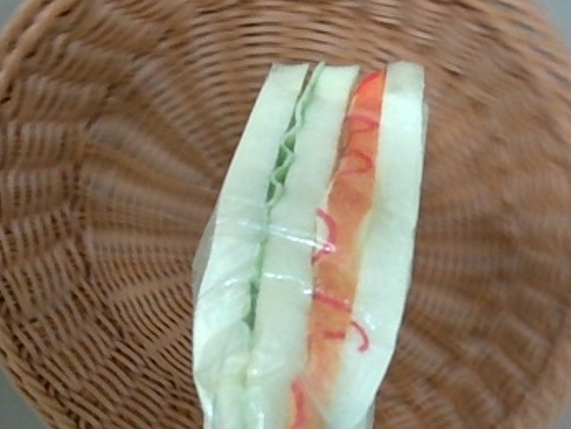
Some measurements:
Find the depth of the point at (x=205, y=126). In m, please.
0.315 m
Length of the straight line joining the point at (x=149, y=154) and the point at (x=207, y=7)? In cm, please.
7.6 cm
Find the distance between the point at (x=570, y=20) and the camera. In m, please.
0.291 m
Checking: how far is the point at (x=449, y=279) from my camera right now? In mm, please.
317 mm
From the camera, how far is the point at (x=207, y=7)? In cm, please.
29.5 cm
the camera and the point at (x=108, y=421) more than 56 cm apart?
no
